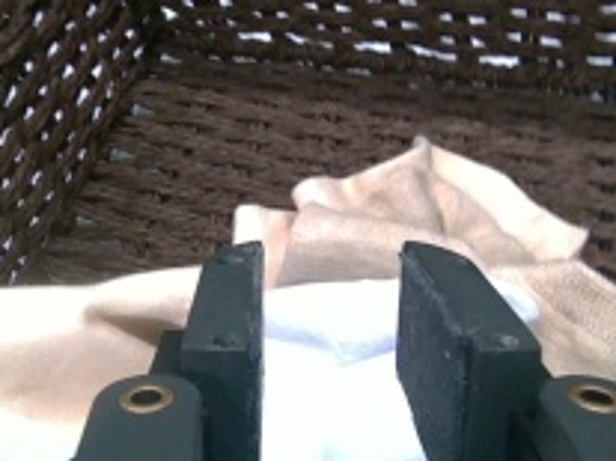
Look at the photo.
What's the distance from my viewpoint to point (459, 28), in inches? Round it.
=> 9in
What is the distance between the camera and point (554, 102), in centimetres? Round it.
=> 24cm
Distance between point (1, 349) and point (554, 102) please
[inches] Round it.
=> 8in
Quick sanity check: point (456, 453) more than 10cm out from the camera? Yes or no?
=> No
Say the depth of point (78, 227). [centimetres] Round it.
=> 24cm
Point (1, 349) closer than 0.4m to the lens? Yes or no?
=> Yes
